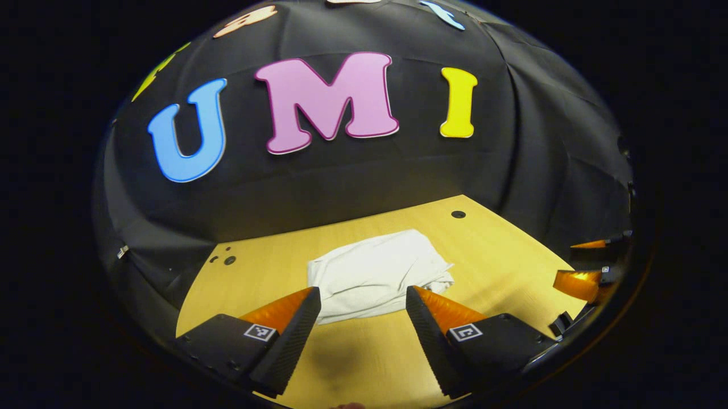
What's the camera's distance to the spot near (379, 272)? A rough figure will do. Answer in a sentence.

The camera is separated from the spot near (379, 272) by 39 cm.

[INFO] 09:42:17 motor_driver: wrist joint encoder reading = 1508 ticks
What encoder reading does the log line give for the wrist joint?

1508 ticks

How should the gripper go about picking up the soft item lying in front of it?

Pinch a fold of the fabric gently between the fingers and lift slowly so that it doesn't slip or snag.

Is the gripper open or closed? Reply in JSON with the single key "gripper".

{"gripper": "open"}

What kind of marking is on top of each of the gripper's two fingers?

Each finger carries a small square black-and-white marker, like a printed tag.

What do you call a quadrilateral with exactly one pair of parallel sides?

A trapezium (trapezoid in US English)

